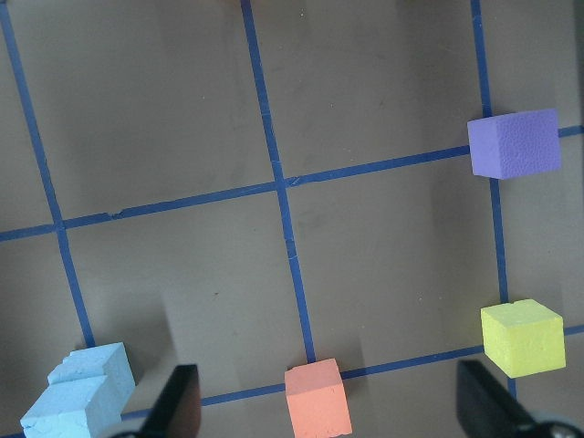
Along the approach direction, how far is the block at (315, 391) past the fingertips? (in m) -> approximately 0.269 metres
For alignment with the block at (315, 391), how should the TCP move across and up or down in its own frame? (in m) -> right 0.010 metres, then down 0.154 metres
